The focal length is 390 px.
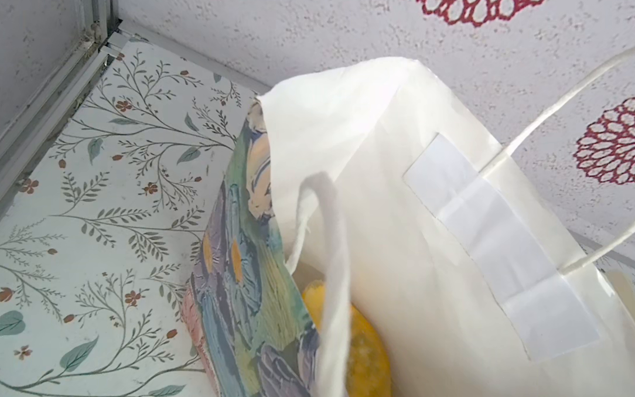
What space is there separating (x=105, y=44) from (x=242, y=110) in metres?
0.178

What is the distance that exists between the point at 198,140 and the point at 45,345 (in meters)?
0.246

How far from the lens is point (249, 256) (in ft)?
0.513

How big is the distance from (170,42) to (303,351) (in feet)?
1.660

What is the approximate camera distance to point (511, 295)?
21.3cm

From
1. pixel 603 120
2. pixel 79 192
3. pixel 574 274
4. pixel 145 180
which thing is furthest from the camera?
pixel 603 120

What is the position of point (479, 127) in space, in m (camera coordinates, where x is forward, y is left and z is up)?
(0.206, -0.084, 0.034)

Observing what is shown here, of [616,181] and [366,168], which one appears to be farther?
[616,181]

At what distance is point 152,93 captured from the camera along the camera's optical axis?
47.9 centimetres

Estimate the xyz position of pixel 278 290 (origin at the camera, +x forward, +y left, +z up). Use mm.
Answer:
(132, 13, -30)

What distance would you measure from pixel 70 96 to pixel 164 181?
13.8cm

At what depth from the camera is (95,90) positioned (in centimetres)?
45.4

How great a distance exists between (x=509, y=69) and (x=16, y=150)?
1.863 ft

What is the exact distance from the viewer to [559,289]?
192 mm

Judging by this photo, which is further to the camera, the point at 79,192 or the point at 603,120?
the point at 603,120

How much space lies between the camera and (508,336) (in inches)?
8.60

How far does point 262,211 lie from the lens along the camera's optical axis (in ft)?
0.466

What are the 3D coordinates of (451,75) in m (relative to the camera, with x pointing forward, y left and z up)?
(0.529, -0.177, 0.150)

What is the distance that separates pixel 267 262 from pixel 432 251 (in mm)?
140

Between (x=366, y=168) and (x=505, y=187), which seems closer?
(x=505, y=187)

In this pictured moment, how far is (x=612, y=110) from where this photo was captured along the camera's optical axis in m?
0.528

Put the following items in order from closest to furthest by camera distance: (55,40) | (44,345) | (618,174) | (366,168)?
1. (366,168)
2. (44,345)
3. (55,40)
4. (618,174)

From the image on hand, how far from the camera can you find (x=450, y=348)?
25.3 cm
